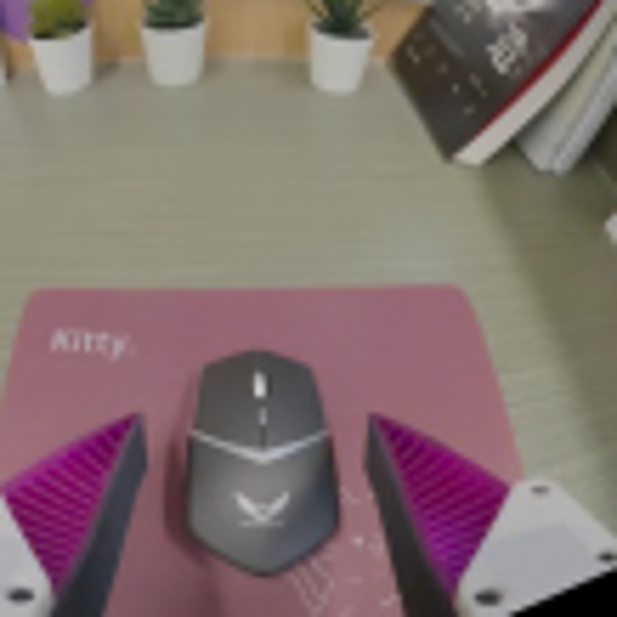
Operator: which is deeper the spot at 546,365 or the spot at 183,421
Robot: spot at 546,365
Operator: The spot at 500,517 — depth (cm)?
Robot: 9.8
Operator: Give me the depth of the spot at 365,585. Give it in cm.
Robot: 19.3
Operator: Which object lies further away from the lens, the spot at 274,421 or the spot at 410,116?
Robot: spot at 410,116
